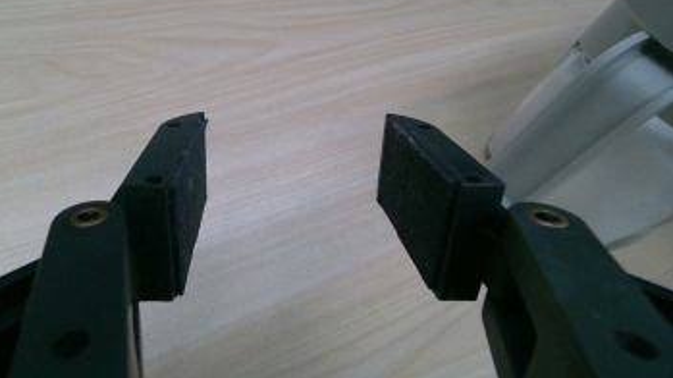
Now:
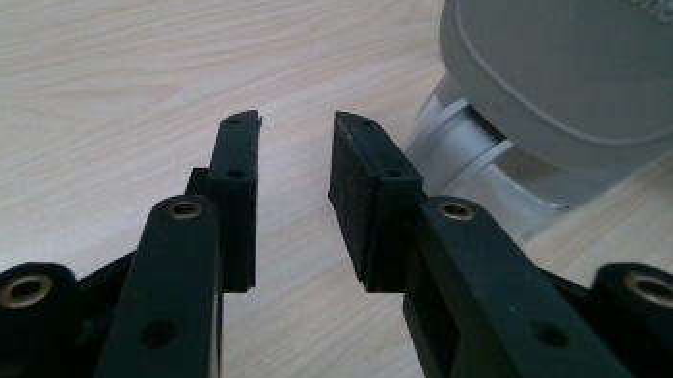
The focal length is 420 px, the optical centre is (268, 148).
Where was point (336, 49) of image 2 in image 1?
[433, 23]
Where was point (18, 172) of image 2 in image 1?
[126, 104]
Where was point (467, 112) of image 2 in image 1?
[643, 49]
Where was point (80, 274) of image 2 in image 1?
hidden
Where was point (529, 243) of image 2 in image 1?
[657, 233]
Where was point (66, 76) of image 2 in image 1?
[169, 23]
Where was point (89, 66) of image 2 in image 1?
[191, 16]
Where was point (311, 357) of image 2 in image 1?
[425, 316]
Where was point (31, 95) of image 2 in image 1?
[137, 37]
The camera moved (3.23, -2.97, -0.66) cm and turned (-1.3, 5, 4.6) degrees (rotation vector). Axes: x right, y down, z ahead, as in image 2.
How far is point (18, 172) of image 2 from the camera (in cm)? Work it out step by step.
In image 1: (126, 104)
Lens distortion: small
With the camera's turn undone = (126, 104) rotated by (1.3, -5, -4.6) degrees = (80, 106)
Shift in y = 106 - 172 = -66 px
Pixels from centre = 106 - 148 = -42 px
Depth = (focal length * move down - pixels from centre * move ahead) / shift = (420 * (-2.97) - (-42) * (-0.66)) / (-66) = (-1247.4 - 27.72) / (-66) = -1275.12 / (-66) = 19.3 cm
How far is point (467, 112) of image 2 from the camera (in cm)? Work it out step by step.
In image 1: (643, 49)
Lens distortion: small
With the camera's turn undone = (643, 49) rotated by (1.3, -5, -4.6) degrees = (575, 19)
Shift in x = 575 - 467 = 108 px
Pixels from centre = 575 - 268 = 307 px
Depth = (focal length * move right - pixels from centre * move ahead) / shift = (420 * 3.23 - 307 * (-0.66)) / 108 = (1356.6 - (-202.62)) / 108 = 1559.22 / 108 = 14.4 cm
